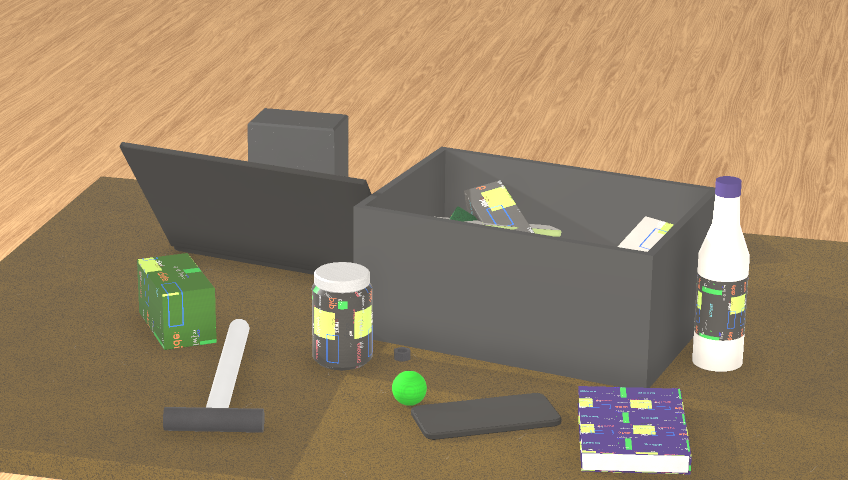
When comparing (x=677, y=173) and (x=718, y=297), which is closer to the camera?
(x=718, y=297)

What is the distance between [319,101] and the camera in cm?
572.5

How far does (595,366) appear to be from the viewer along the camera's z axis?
2464 mm

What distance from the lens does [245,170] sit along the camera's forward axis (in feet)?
8.649

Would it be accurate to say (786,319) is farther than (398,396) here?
Yes

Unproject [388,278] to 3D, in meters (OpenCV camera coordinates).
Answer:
(-0.043, 0.047, 2.545)

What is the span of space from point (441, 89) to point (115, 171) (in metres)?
1.088

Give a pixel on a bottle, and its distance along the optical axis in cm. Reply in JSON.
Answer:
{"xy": [722, 284], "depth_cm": 246.4}

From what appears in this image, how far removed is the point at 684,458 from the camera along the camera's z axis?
224.6 centimetres

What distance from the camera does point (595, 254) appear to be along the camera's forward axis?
2417 millimetres

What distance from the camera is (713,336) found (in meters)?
2.489

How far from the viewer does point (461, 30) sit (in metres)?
6.437

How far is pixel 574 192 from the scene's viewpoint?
268.4 centimetres

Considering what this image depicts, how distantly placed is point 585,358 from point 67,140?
3.145 m

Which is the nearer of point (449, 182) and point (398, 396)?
point (398, 396)

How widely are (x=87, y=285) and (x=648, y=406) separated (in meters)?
0.803

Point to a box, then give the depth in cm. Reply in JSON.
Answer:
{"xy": [176, 301], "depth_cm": 253.2}

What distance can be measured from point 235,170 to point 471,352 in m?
0.387

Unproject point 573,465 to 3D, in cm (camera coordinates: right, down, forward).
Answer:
(16.2, 24.4, 226.8)
